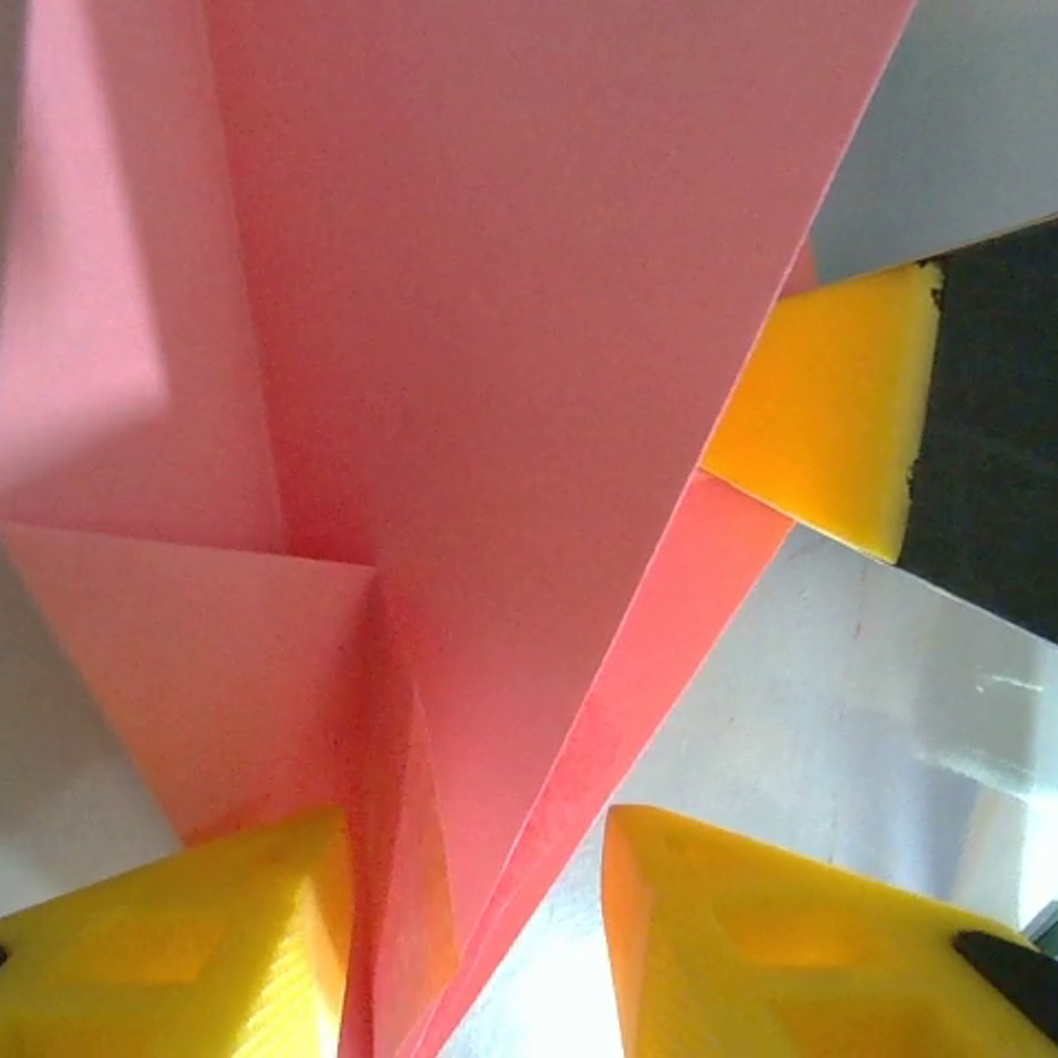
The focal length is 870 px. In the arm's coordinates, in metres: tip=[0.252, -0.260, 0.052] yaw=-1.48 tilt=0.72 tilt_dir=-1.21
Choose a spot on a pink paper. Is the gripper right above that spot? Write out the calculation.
Pink paper: at (389, 292)
Going straight down, the gripper lands at: (472, 847)
Error right in the image: about -0.002 m
Error up in the image: about 0.058 m
Image right, in the arm's axes = (cos(yaw), sin(yaw)) = (cos(-1.48), sin(-1.48)) = (0.091, -0.996)
Image up, in the arm's axes = (-sin(yaw), cos(yaw)) = (0.996, 0.091)
Move = error right * image right + error up * image up = -0.002 * (0.091, -0.996) + 0.058 * (0.996, 0.091) = (0.058, 0.007) m
Goal = tip + move = (0.252, -0.260) + (0.058, 0.007) = (0.310, -0.253) m
Distance to move = sqrt(0.058^2 + 0.007^2) = 0.058 m
Lined up (within 0.02 m)? 0.058 >= 0.02, so no
